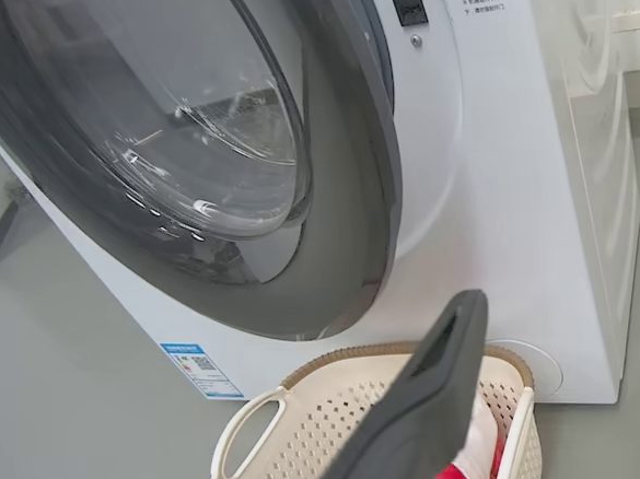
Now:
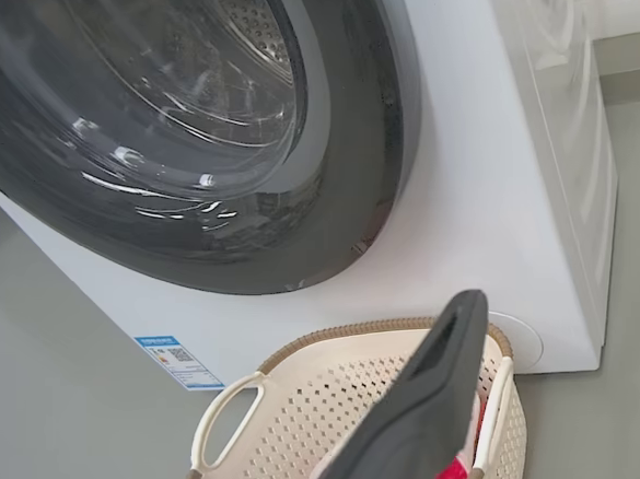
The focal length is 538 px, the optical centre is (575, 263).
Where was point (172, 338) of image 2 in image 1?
[197, 346]
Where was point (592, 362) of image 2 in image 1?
[610, 396]
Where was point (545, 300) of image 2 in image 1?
[568, 331]
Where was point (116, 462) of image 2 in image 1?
[131, 466]
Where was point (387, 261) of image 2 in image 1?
[416, 285]
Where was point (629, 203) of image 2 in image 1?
out of view
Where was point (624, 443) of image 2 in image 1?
out of view
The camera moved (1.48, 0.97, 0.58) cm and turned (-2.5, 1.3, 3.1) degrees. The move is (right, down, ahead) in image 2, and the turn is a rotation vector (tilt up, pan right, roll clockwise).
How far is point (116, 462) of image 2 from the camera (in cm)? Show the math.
Match in image 1: (131, 466)
Lens distortion: too large to triangulate
Estimated depth ≈ 72.1 cm
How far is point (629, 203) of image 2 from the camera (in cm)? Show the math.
Match in image 1: out of view, so can't triangulate
Estimated depth ≈ 93.5 cm
